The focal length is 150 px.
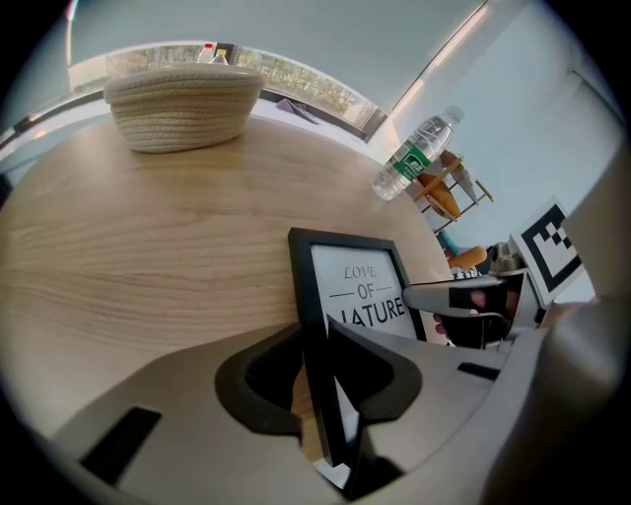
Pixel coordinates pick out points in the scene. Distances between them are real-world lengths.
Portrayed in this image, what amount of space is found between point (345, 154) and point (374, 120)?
941 millimetres

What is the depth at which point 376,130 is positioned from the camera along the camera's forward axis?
34.61 inches

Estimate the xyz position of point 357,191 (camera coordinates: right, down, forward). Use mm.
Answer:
(75, -107, 255)

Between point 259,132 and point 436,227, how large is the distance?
197.7cm

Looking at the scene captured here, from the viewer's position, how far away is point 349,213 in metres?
0.208

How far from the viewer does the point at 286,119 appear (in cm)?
52.2

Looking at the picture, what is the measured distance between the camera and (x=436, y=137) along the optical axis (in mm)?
189

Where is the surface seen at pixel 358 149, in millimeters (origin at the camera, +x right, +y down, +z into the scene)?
(249, -600, 764)

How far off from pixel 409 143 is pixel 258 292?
0.344 m

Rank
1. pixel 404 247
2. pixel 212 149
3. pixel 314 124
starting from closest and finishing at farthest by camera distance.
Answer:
pixel 212 149 → pixel 404 247 → pixel 314 124

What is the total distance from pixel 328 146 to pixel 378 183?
0.512ft

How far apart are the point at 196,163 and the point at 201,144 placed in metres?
0.044

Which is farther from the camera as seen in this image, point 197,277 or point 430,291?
point 430,291

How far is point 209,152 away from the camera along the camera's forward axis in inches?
5.84

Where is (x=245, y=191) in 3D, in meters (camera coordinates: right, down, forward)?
(-0.075, -0.063, 0.143)

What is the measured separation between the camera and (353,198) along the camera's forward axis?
9.26 inches

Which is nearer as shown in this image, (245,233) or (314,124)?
(245,233)

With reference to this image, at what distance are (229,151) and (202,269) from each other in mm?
169

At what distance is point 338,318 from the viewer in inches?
4.67

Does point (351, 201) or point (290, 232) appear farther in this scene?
point (351, 201)

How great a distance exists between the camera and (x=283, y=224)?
146 mm

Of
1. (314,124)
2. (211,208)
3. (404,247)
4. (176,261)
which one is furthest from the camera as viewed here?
(314,124)

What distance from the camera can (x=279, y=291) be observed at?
0.113m
